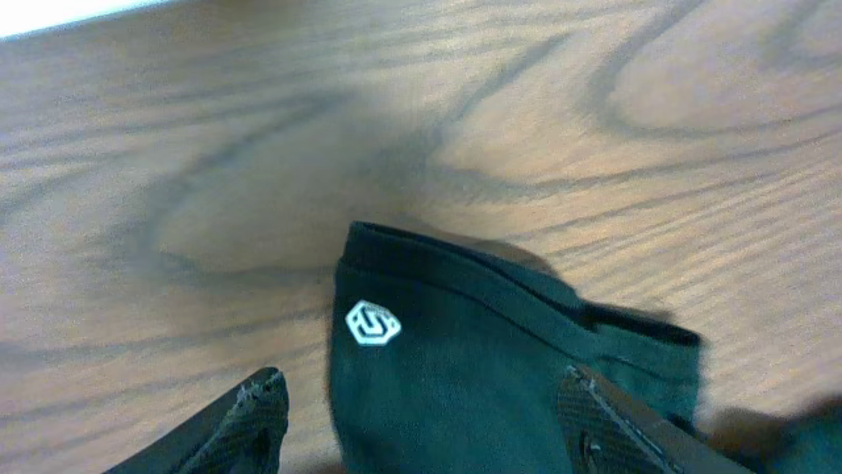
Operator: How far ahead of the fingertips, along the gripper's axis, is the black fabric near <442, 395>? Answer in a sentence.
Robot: Depth-wise, along the approach, the black fabric near <442, 395> lies in front of the fingers by 4.6 centimetres.
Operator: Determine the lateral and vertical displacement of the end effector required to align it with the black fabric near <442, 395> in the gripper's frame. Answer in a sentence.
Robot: The alignment correction needed for the black fabric near <442, 395> in the end effector's frame is 0.8 centimetres right and 5.1 centimetres down.
